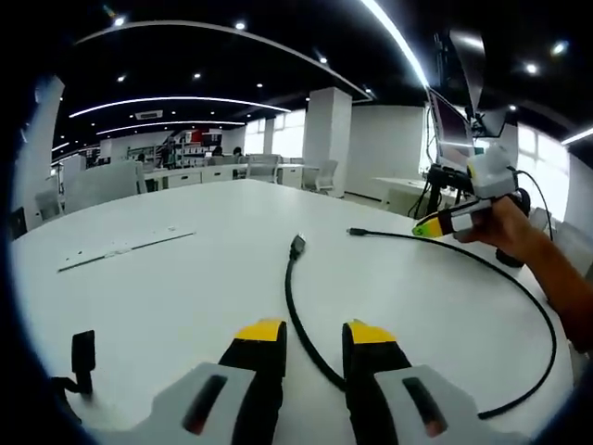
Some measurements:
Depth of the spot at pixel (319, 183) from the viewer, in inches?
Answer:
134.5 in
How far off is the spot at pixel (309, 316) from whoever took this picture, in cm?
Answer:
14.9 cm
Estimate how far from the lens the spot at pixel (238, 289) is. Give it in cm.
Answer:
17.2 cm
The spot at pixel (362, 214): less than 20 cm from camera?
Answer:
no
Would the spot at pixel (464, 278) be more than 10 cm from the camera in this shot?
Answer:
yes
